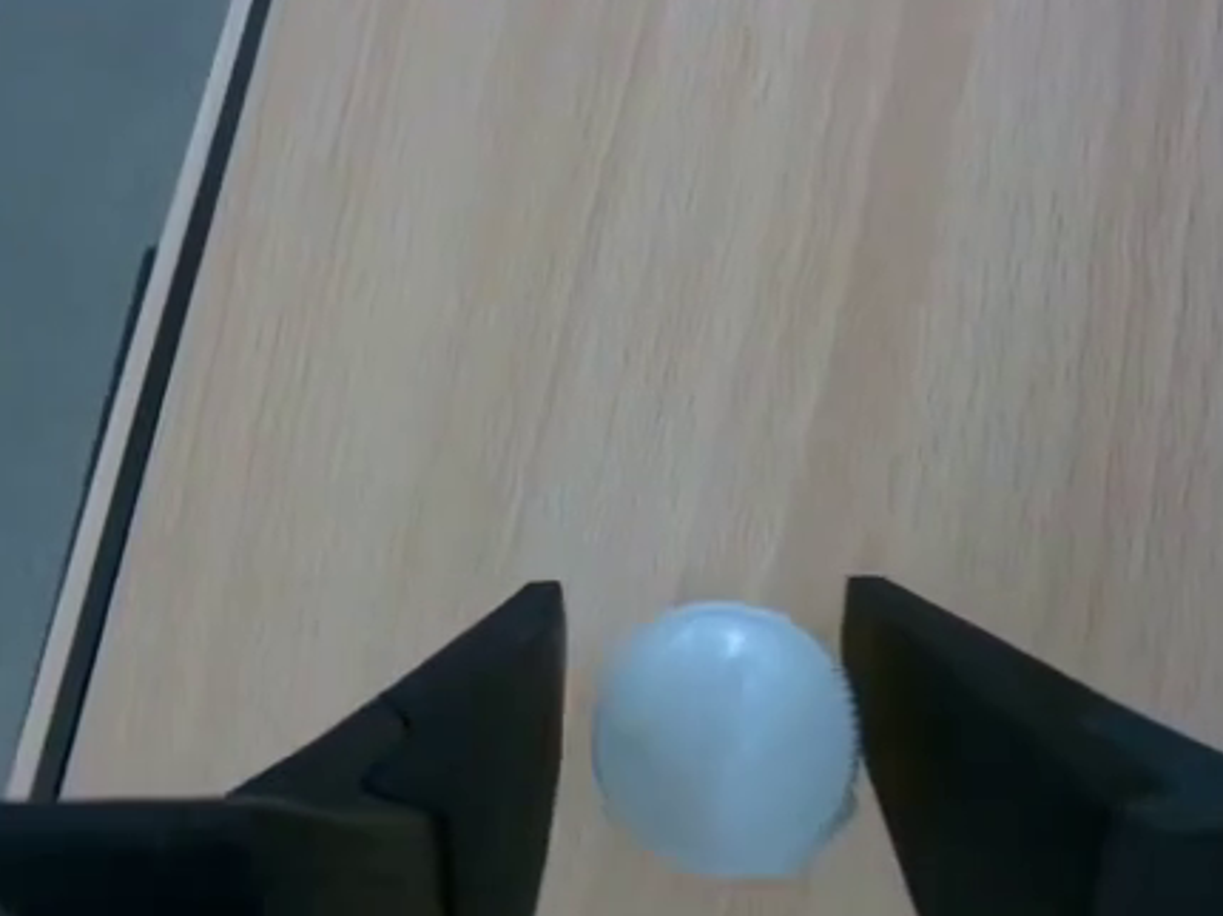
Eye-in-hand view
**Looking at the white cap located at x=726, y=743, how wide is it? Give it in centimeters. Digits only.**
2.7

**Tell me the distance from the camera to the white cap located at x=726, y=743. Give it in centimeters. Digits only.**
8.9

